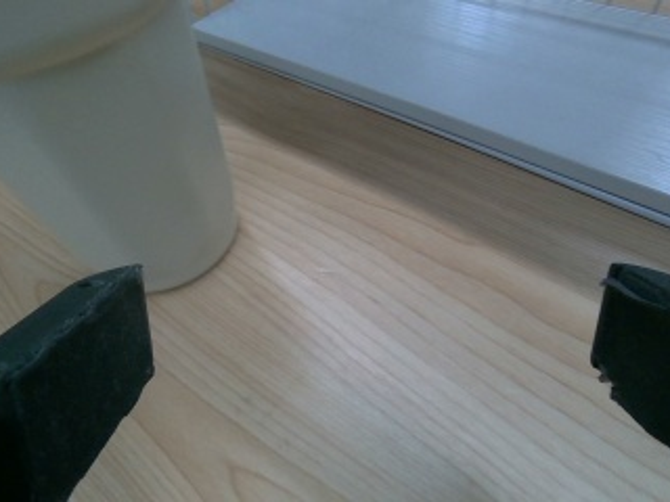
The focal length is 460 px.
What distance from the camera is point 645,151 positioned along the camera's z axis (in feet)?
0.661

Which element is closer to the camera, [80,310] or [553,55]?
[80,310]

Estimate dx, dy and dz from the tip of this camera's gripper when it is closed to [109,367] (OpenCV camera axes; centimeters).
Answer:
(-4.4, 1.2, -3.9)

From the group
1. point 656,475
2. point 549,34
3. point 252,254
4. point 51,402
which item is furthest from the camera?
point 549,34

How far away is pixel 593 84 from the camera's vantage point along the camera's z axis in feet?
0.767

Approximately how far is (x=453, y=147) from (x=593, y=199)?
0.231 feet

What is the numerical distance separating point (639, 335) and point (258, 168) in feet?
0.645

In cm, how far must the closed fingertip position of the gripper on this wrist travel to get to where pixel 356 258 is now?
8.6

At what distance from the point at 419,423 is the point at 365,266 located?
6.8cm

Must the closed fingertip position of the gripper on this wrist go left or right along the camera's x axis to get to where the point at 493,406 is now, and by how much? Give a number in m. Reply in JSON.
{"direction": "right", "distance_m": 0.046}

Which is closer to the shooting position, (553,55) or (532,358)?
(532,358)

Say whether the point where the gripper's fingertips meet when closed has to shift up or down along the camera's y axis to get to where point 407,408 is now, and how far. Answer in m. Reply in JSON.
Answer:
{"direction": "down", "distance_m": 0.048}

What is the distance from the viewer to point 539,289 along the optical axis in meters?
0.181

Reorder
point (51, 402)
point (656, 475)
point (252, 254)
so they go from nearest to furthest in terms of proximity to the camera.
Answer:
point (51, 402) → point (656, 475) → point (252, 254)

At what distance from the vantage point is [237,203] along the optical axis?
225 millimetres

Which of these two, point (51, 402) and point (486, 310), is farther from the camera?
point (486, 310)

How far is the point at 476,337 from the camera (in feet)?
0.560

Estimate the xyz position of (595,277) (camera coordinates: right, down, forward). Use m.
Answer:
(0.104, 0.010, 0.182)

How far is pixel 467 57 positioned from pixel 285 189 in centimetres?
13.2

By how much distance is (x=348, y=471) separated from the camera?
146mm

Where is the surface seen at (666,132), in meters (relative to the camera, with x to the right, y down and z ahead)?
(0.152, -0.054, 0.208)

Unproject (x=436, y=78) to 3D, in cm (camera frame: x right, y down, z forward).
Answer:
(5.6, -9.5, 25.0)

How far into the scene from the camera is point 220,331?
0.597ft

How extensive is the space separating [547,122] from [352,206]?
0.336ft

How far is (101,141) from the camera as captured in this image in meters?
0.132

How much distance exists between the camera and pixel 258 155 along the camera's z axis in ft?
0.807

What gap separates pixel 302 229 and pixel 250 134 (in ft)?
0.262
